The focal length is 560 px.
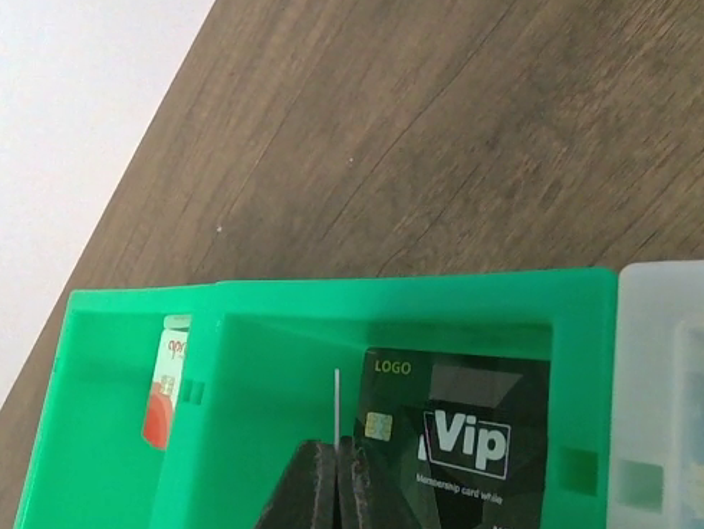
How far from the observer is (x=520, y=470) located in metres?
0.155

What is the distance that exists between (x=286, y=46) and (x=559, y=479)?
302mm

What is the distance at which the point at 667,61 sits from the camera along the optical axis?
7.19 inches

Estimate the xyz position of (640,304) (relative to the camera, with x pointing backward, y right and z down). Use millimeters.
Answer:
(-93, 47, 6)

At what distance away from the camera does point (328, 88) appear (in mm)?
298

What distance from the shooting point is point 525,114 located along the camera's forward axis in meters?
0.213

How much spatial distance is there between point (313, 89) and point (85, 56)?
20.2cm

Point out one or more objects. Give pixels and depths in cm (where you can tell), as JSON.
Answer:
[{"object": "red-and-white card", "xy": [165, 390], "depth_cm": 26.2}, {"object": "green tray", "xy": [303, 293], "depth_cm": 15.2}, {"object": "VIP card", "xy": [467, 454], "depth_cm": 16.7}, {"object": "clear tray", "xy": [690, 362]}]

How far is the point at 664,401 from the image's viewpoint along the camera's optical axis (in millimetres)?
87

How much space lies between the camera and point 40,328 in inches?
19.30

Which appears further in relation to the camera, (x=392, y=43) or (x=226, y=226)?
(x=226, y=226)

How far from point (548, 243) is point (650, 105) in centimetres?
5.3

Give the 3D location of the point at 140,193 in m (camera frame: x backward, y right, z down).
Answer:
(-0.422, -0.162, -0.054)

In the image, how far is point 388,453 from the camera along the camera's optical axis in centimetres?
18.5

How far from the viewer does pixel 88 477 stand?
24.9cm

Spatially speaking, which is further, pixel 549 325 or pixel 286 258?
pixel 286 258

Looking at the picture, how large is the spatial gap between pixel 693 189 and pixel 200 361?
0.511 ft

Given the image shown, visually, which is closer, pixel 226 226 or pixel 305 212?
pixel 305 212
